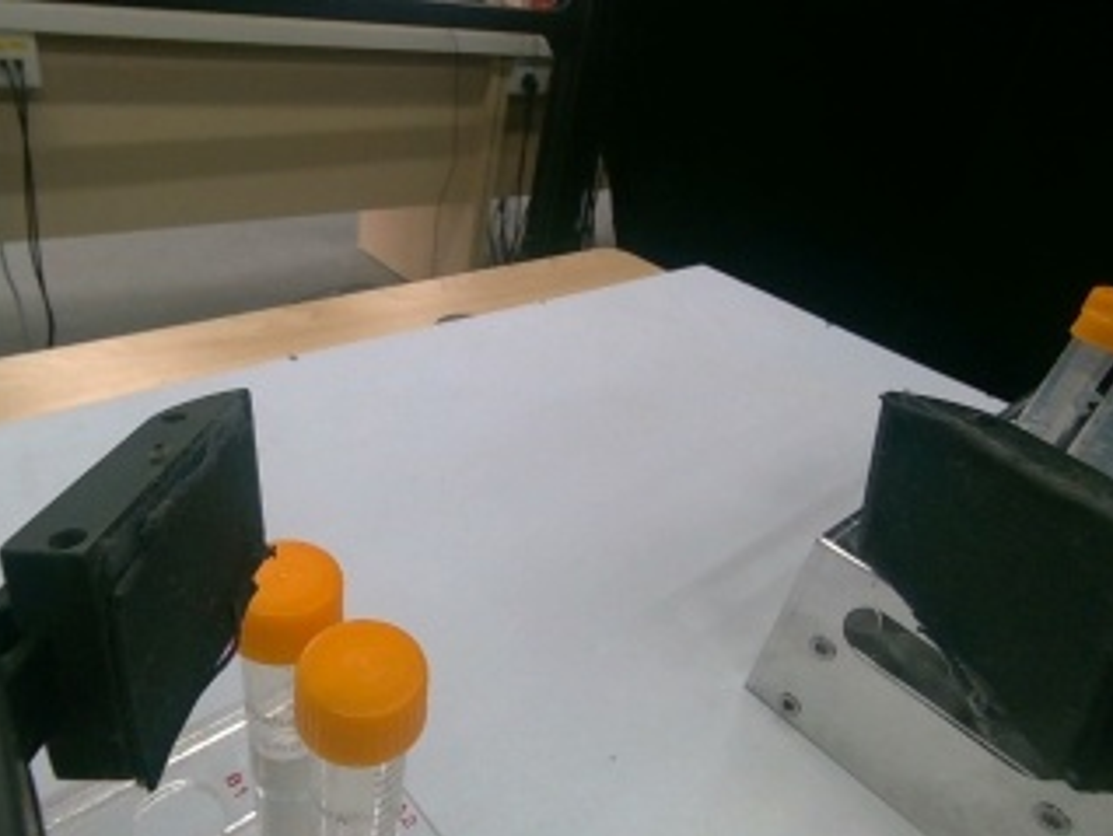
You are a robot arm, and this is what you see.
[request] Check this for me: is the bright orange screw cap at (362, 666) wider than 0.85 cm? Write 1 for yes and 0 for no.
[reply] 1
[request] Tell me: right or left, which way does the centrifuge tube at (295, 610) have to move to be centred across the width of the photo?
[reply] Right.
